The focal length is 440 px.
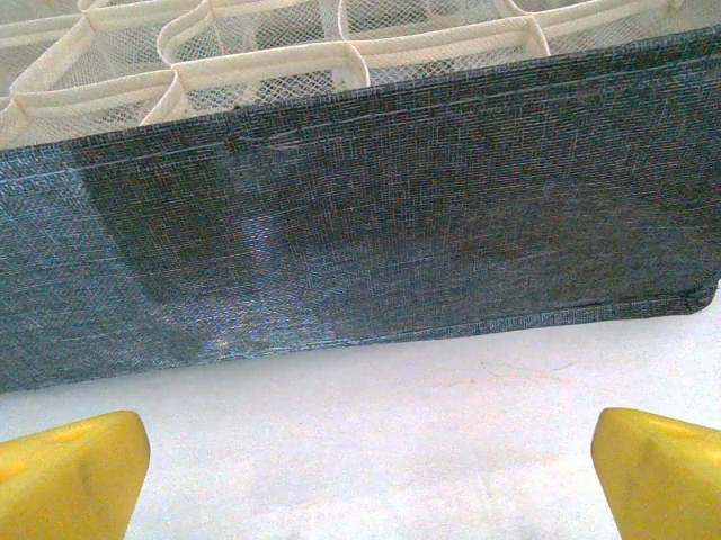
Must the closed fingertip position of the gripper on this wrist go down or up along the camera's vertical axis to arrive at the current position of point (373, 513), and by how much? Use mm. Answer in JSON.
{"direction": "down", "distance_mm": 40}

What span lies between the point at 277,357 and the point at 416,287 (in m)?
0.07

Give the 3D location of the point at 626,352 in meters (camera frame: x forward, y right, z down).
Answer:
(0.158, 0.095, 0.030)

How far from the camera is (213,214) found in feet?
0.35

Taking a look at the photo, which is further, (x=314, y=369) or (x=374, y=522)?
(x=314, y=369)

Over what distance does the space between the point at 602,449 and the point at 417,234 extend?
6.4 centimetres

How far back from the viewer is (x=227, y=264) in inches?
4.82

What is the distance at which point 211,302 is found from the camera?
13.5cm

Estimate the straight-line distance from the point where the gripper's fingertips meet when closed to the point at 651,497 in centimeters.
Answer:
5.2

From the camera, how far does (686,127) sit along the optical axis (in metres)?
0.10

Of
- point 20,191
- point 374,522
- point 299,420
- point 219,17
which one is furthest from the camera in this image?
point 219,17

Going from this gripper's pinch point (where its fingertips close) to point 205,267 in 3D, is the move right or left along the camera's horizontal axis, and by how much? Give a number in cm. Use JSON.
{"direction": "left", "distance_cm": 4.5}

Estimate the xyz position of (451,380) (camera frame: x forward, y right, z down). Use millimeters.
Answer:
(158, 32, 40)

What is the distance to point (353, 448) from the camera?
0.486ft

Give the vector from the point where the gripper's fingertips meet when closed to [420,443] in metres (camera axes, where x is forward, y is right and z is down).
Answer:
(0.053, 0.018, 0.023)

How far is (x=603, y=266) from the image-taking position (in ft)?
0.44

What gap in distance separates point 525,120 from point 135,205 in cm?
9.1

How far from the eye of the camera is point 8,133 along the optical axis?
0.17 meters

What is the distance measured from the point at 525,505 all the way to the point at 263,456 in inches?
3.35

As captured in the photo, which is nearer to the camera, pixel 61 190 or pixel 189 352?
pixel 61 190

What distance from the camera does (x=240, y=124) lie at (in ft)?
0.30

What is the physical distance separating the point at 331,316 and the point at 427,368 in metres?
0.04

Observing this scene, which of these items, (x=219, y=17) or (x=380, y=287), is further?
(x=219, y=17)

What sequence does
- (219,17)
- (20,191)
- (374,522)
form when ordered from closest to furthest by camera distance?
(20,191) → (374,522) → (219,17)

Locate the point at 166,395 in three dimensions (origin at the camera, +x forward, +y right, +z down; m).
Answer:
(0.168, -0.074, 0.048)

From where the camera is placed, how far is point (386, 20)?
22.0cm

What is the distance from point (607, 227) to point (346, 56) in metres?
0.10
